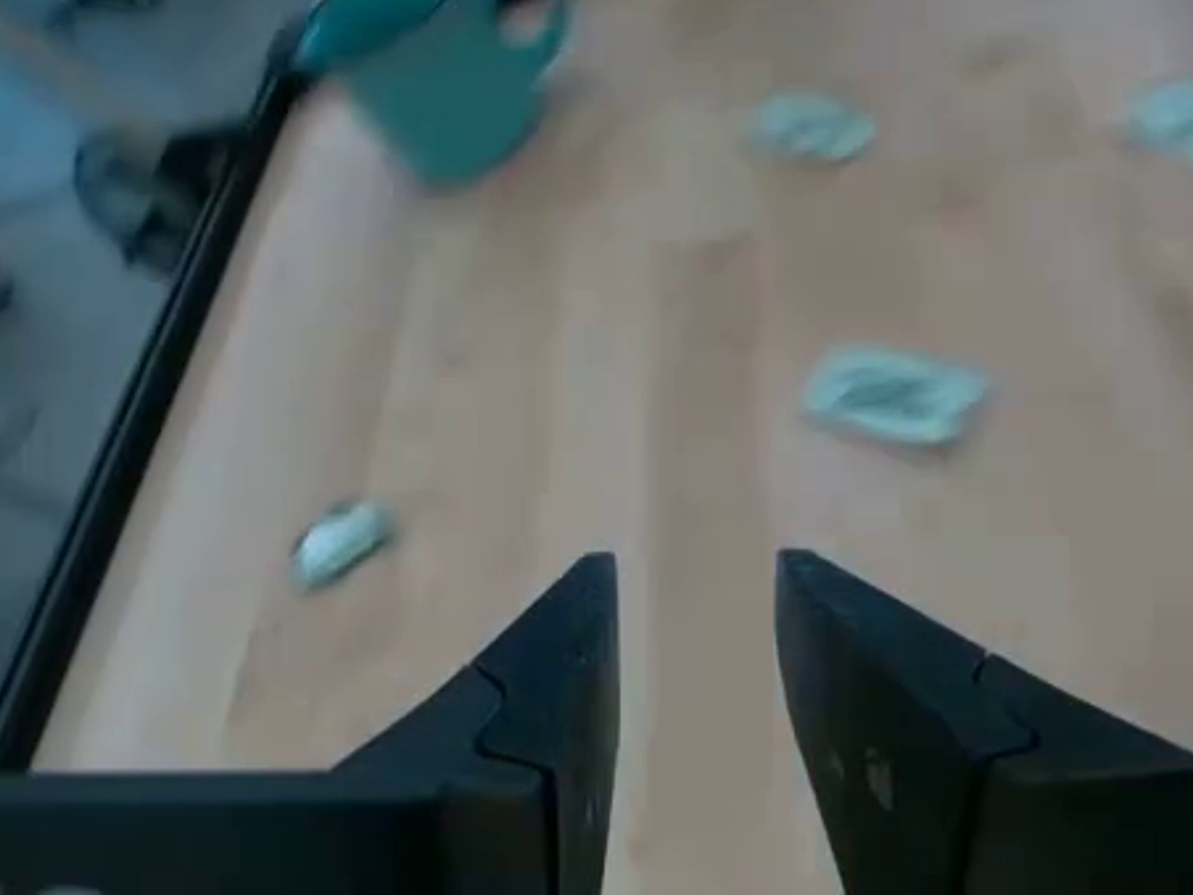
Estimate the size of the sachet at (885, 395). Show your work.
Actual size ≈ 5.9 cm
Endpoints: (812, 379), (969, 414)
Size in pixels = √((969 − 812)² + (414 − 379)²) = 161 px
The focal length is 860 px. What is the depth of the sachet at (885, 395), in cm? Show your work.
Distance from the camera = focal length × actual size / size in pixels = 860 × 5.9 / 161 = 31.5 cm
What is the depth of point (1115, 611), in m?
0.247
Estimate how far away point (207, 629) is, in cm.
39.3
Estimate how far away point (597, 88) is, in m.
0.504
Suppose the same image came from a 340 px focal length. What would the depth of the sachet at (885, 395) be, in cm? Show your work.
Distance from the camera = focal length × actual size / size in pixels = 340 × 5.9 / 161 = 12.5 cm
